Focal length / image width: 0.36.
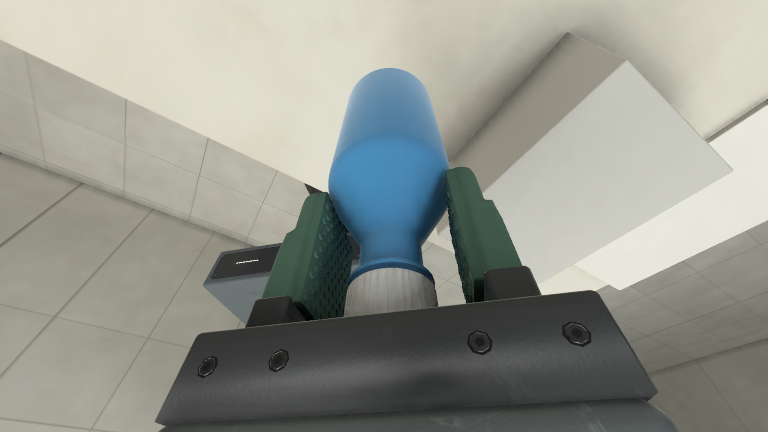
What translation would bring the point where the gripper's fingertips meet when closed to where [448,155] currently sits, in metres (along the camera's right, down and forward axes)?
(0.080, -0.078, 0.252)

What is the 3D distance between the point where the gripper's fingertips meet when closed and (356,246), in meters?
0.366

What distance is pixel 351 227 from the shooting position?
0.112 meters

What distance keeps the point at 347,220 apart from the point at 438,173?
1.58 inches

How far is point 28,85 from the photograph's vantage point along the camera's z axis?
1097 millimetres

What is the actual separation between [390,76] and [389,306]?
0.447ft

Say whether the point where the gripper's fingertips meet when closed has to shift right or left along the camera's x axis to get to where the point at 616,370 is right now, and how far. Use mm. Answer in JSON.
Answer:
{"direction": "right", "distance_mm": 35}

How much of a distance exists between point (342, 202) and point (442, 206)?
40 mm

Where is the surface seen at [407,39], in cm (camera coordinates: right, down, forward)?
(2.4, -17.7, 29.5)

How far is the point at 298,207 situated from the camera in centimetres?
148.3

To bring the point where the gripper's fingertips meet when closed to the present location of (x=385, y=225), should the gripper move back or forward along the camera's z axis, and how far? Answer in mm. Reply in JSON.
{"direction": "back", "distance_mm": 31}

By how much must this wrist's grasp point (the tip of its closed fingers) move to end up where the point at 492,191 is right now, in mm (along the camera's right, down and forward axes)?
(105, -24, 165)

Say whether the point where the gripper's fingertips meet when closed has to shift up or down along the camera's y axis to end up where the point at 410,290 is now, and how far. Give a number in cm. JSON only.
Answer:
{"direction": "down", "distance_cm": 2.1}

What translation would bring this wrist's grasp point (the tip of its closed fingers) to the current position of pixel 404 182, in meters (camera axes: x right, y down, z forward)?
(0.003, -0.011, -0.025)

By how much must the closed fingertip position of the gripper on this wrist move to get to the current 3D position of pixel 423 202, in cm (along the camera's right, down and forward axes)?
(1.0, -0.4, -2.4)

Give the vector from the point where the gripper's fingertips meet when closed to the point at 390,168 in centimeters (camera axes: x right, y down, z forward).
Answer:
(-0.2, -1.6, -2.4)

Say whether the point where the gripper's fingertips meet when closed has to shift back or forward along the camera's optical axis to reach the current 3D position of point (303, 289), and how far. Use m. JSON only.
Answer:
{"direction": "back", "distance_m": 0.044}

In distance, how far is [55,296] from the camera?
1.097 meters

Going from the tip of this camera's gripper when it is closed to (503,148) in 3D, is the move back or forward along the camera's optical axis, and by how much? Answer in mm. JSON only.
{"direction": "forward", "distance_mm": 167}

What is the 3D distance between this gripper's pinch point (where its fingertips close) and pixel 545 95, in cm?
23.5
